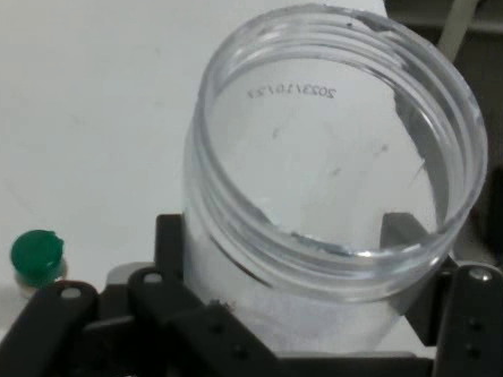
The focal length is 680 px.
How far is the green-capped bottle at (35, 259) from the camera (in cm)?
46.6
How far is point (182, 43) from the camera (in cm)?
78.4
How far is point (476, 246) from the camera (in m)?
1.286
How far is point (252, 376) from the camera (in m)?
0.103
